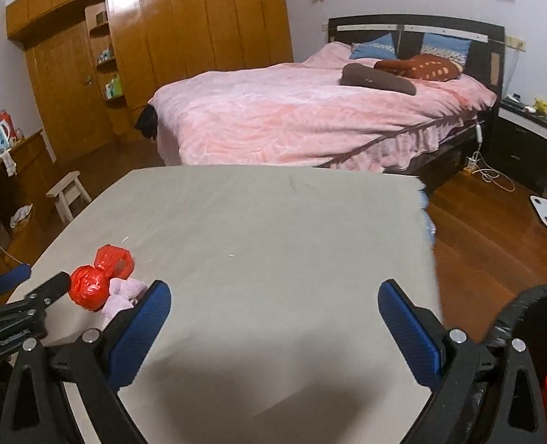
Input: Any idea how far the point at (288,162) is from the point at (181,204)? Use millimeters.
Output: 302 millimeters
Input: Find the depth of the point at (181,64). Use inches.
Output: 94.5 inches
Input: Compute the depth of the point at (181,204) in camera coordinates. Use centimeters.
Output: 36.2 centimeters
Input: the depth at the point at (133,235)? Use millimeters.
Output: 317 millimeters
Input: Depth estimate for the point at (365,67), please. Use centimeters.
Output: 88.4 centimeters
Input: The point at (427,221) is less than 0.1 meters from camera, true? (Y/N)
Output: N
